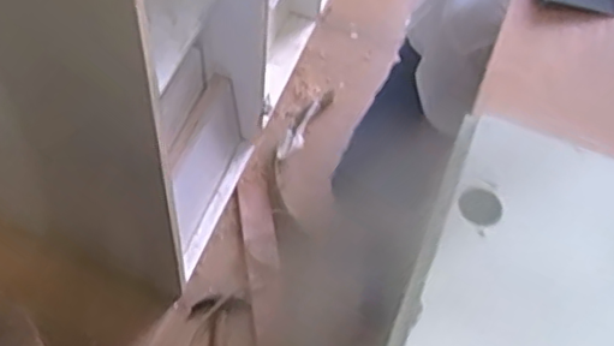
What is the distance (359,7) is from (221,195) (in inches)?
26.65

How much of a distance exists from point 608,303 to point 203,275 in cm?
100.7

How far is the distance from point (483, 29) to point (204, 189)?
0.704 m

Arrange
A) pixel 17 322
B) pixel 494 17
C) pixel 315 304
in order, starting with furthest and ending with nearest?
pixel 315 304 > pixel 17 322 > pixel 494 17

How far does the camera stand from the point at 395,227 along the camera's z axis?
1.422m

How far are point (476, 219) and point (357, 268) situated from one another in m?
0.868

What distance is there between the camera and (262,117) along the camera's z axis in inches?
64.22

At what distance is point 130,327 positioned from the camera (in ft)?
4.633

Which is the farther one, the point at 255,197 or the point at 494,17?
the point at 255,197

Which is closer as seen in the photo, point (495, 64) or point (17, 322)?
point (495, 64)

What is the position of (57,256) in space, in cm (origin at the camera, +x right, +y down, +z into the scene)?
(-50.7, 17.0, 146.5)

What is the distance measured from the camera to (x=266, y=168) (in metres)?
1.623

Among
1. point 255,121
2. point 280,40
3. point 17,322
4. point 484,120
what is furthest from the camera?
point 280,40

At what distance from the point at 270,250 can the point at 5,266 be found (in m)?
0.533

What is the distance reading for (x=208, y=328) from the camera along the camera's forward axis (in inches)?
56.20

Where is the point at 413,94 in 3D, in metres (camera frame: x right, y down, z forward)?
(0.182, -0.135, 1.285)

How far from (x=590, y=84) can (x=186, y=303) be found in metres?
0.953

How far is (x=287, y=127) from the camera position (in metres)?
1.642

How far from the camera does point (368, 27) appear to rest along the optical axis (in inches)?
73.95

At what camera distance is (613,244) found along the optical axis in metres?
0.604

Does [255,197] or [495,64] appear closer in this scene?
[495,64]

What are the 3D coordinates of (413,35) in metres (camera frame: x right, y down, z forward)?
(0.194, -0.252, 1.369)

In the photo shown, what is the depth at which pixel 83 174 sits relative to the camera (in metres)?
1.211
